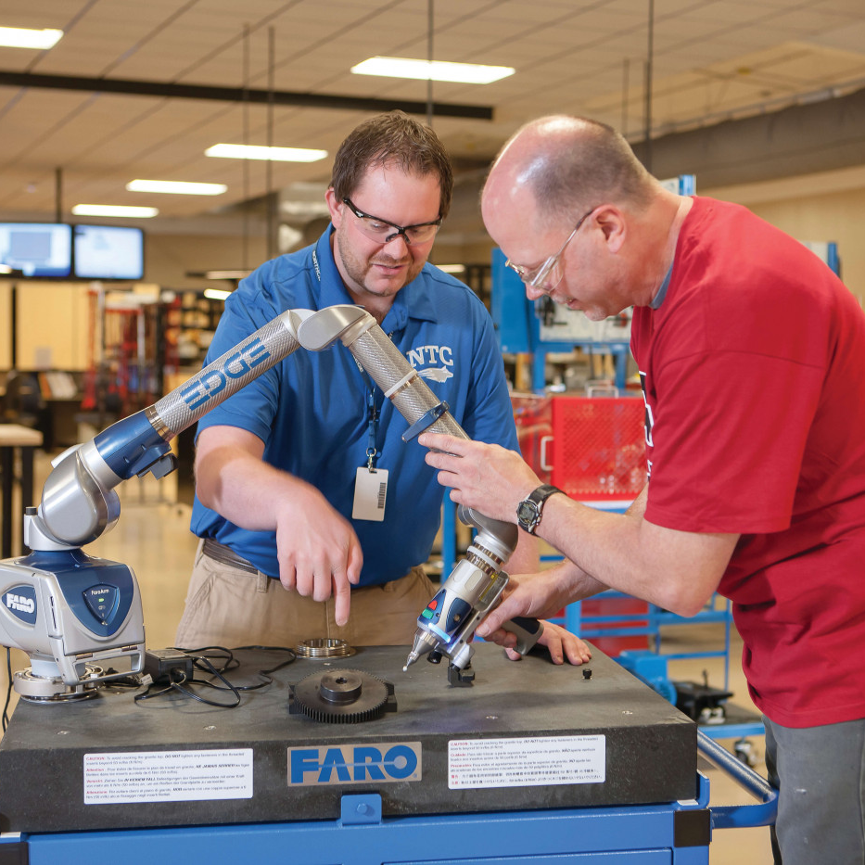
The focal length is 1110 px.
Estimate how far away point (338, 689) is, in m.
1.210
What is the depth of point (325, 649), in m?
1.513
